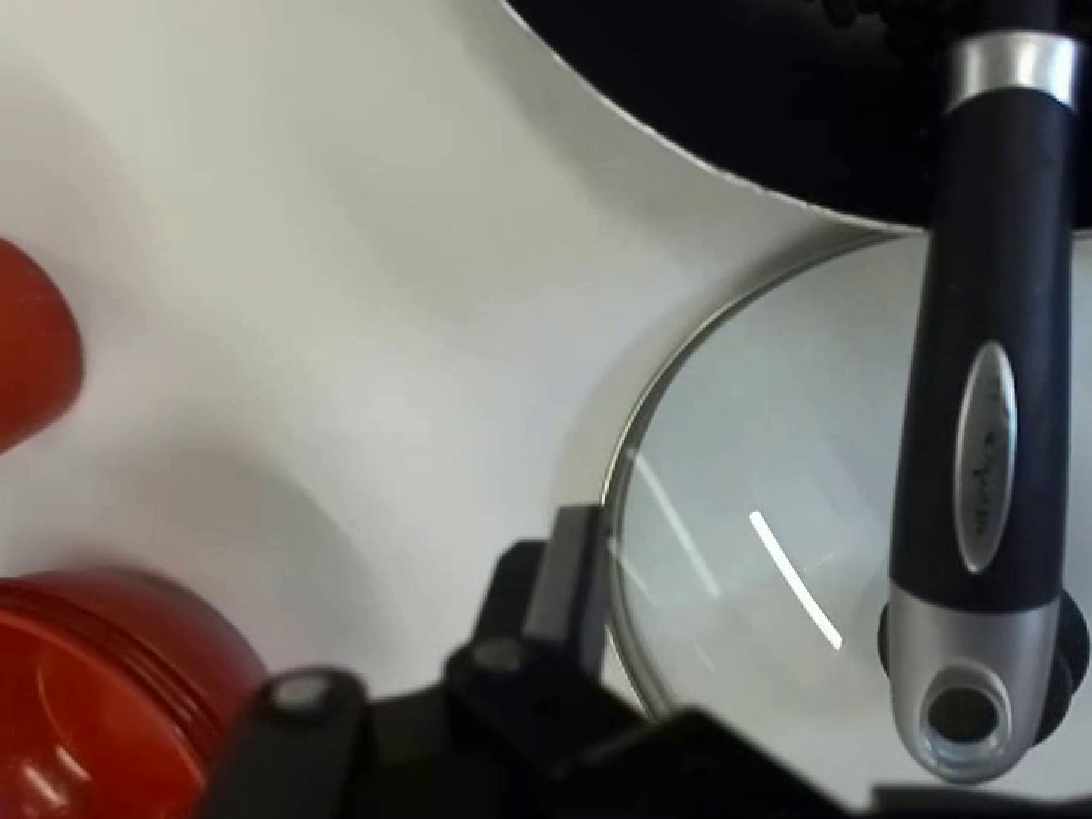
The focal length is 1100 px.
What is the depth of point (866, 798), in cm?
39.6
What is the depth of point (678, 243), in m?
0.328
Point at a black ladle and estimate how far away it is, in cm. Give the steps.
Pixel: (997, 283)
Edges: (916, 330), (1071, 332)
Size in pixels = √((1071 - 916)² + (332 - 330)²) = 155 px
Actual size ≈ 2.6 cm
Distance from the camera = focal length × actual size / size in pixels = 1100 × 2.6 / 155 = 18.5 cm
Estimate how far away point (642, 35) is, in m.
0.261
